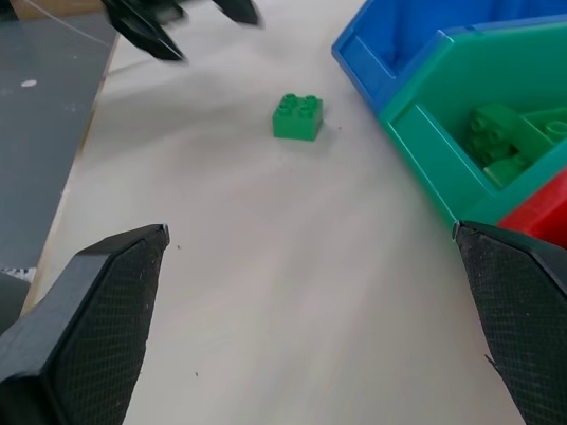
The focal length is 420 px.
Work out which of the spot at (565, 237) and the spot at (449, 191) is closer to the camera.
A) the spot at (449, 191)
B) the spot at (565, 237)
B
How far do you reckon the spot at (58, 294) is from the spot at (172, 87)?
A) 8.3 cm
B) 36.3 cm
C) 75.9 cm
D) 17.3 cm
B
Which is the closer of the two, the spot at (274, 288) or the spot at (58, 294)?
A) the spot at (274, 288)
B) the spot at (58, 294)
B
